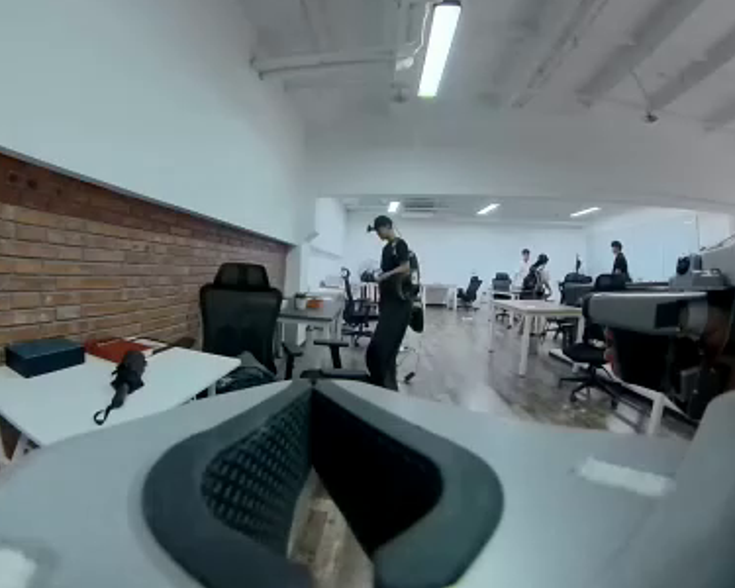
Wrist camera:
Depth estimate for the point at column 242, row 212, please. 199.2 cm
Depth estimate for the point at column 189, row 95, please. 113.7 cm
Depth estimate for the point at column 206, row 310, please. 165.0 cm
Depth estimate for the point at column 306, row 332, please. 378.9 cm
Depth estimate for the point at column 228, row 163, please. 169.1 cm
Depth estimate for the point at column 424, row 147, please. 356.1 cm
